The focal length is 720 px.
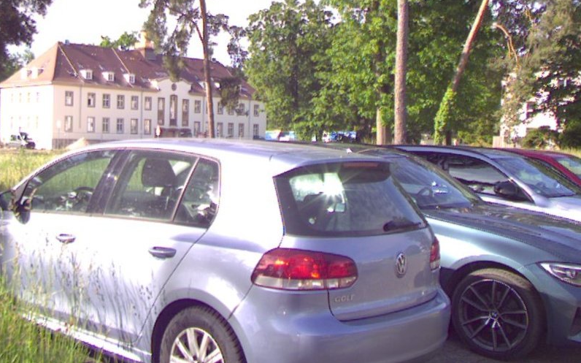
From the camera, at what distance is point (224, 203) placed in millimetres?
3780

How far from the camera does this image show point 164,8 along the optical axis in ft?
200

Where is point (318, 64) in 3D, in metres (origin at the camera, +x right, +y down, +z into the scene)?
(2.80, -12.13, 79.20)

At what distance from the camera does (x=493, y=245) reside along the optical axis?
5.57 metres

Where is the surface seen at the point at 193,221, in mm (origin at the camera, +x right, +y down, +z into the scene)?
(-537, 212, 3934)

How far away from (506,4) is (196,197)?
51.7m

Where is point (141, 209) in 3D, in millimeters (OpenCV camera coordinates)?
(-894, 163, 4259)

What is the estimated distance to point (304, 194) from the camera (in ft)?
12.0

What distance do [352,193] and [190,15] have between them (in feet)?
199

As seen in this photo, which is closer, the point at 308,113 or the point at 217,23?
the point at 217,23

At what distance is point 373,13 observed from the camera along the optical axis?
52.0 m

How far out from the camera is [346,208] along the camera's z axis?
14.0 feet

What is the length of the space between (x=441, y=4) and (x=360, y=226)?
52.1m

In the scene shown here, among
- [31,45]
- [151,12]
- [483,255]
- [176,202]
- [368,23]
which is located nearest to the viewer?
[176,202]

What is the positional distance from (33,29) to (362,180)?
18.2 ft

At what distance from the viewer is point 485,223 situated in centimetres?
573

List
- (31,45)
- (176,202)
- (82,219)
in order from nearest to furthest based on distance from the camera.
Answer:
(176,202), (82,219), (31,45)

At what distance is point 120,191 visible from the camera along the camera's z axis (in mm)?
4471

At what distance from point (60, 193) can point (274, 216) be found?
1.75 meters

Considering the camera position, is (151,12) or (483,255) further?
(151,12)

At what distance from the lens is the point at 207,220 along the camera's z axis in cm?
388

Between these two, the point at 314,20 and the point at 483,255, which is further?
the point at 314,20

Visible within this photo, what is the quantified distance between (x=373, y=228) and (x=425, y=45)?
52.6 m
